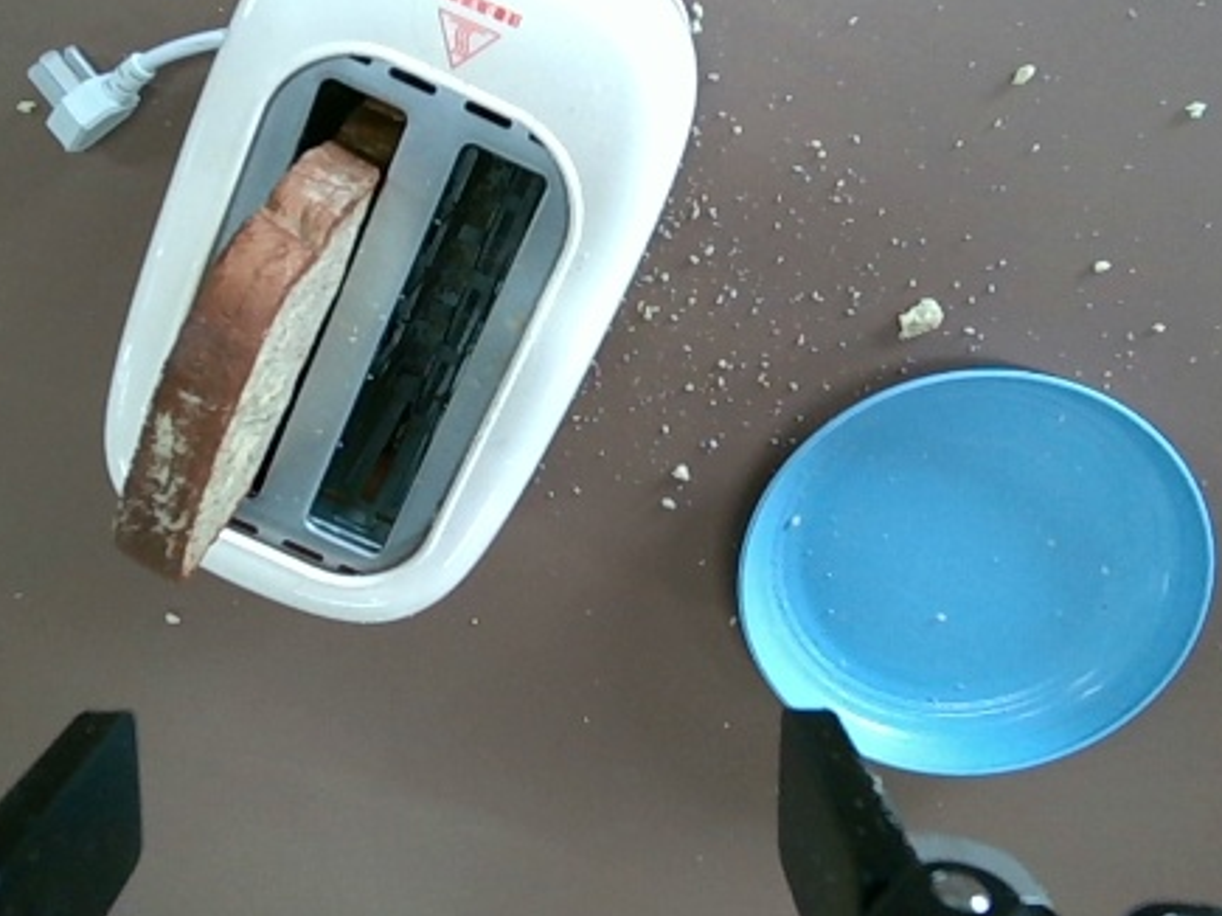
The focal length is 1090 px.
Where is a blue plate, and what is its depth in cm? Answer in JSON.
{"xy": [981, 554], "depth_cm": 48.0}
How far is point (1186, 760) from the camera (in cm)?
51.0
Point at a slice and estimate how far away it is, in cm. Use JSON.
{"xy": [262, 302], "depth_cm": 24.0}
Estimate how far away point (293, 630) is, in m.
0.532
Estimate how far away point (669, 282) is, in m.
0.461
